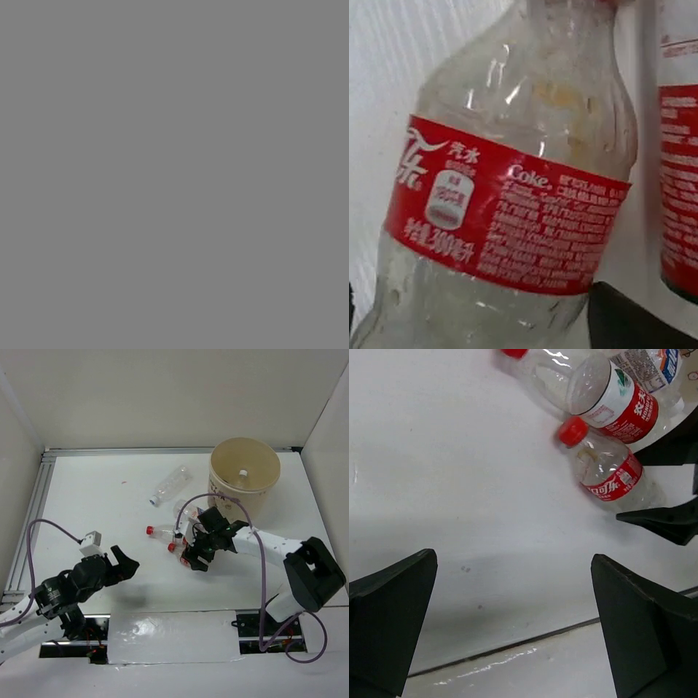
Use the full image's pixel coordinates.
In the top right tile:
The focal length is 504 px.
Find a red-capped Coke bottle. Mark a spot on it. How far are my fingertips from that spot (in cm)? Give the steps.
Where the fingertips would meet: pixel (467, 292), depth ≈ 14.9 cm
Red-capped Coke bottle: pixel (495, 270), depth ≈ 11.5 cm
Ahead = object depth - fingertip depth = 11.5 - 14.9 = -3.4 cm
Right of the fingertips ≈ 0.8 cm
Down from the fingertips ≈ -0.9 cm
Straight-line distance = √(ahead² + right² + down²) = √((-3.4)² + 0.8² + (-0.9)²) = 3.6 cm
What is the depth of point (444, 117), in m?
0.121
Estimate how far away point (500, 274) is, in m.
0.115
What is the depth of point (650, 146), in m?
0.156
